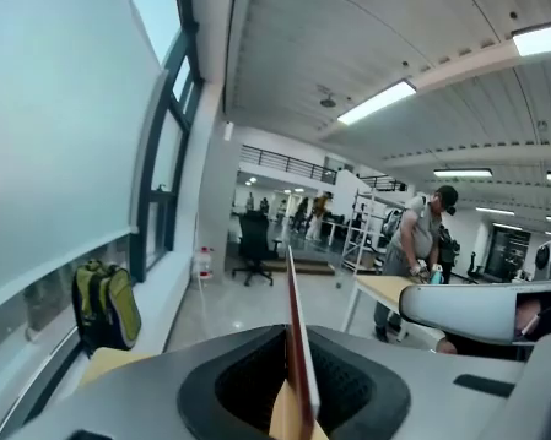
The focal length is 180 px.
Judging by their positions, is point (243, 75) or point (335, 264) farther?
point (335, 264)

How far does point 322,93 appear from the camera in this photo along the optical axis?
2.37m

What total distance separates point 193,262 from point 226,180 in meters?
1.08

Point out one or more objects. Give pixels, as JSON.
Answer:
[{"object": "card stand", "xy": [293, 292]}]

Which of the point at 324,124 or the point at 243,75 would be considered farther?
the point at 324,124

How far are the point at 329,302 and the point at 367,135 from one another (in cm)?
309.0

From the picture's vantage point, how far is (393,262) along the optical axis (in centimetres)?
156.8

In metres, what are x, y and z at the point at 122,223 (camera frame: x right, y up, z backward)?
(-1.049, -0.006, -1.083)

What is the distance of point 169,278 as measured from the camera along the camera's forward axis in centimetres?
144.0

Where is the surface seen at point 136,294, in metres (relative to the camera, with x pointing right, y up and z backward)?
(-0.973, -0.499, -1.072)

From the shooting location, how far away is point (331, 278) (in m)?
3.28

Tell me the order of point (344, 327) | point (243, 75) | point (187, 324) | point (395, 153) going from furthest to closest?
point (395, 153)
point (243, 75)
point (187, 324)
point (344, 327)

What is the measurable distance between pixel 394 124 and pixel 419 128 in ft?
1.32

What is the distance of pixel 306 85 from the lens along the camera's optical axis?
7.428ft

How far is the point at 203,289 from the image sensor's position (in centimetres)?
206.0

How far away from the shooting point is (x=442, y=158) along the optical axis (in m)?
2.73

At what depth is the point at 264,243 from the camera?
2.95 metres

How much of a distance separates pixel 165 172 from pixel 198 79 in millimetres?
1316
